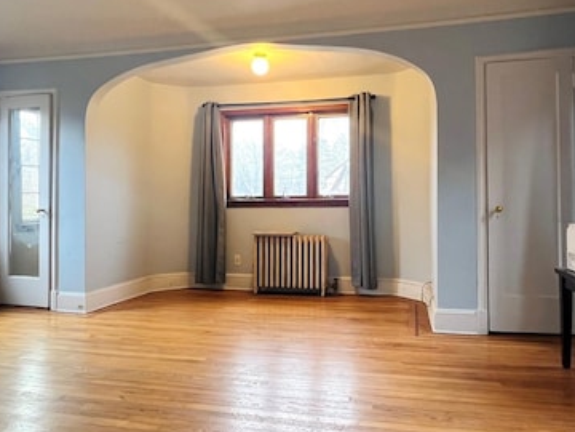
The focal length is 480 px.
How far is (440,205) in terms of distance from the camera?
352 centimetres

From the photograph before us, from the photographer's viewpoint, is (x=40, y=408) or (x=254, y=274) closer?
(x=40, y=408)

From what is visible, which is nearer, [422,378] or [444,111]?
[422,378]

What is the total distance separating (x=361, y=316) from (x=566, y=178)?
1952 mm

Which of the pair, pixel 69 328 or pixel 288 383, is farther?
pixel 69 328

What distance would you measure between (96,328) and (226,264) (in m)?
2.15

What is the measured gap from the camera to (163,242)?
5.77 m

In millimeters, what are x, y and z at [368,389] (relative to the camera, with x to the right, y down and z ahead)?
(413, 885, 2371)

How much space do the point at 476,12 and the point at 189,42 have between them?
2259 mm

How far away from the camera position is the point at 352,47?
376 centimetres

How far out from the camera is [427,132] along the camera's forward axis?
15.9ft

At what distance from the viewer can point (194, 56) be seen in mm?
4156

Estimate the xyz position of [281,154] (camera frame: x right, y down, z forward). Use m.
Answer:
(-0.06, -0.71, 5.73)

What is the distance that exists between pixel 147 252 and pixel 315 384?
3630mm

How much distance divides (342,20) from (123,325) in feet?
9.62

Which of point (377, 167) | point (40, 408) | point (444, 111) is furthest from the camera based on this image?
point (377, 167)

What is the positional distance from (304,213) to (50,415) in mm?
3807

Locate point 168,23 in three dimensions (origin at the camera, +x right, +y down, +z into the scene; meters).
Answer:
(-0.92, -1.49, 3.87)

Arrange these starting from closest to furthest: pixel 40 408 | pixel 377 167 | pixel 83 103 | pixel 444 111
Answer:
pixel 40 408 < pixel 444 111 < pixel 83 103 < pixel 377 167

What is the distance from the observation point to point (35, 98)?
15.1ft

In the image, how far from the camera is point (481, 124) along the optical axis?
3443mm

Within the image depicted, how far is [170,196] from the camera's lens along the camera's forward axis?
5.84 meters

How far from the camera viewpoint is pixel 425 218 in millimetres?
4882
